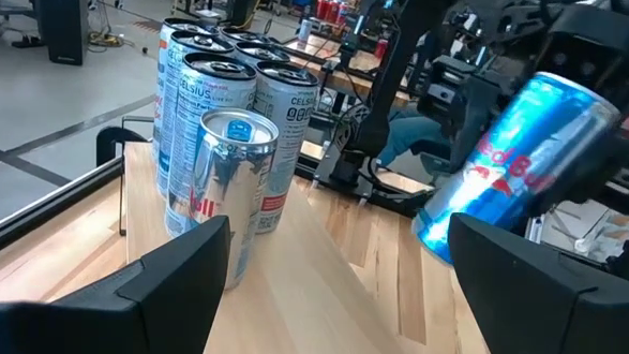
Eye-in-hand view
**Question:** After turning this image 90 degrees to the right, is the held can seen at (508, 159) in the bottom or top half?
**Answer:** bottom

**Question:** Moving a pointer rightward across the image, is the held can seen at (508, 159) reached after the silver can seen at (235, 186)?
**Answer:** yes

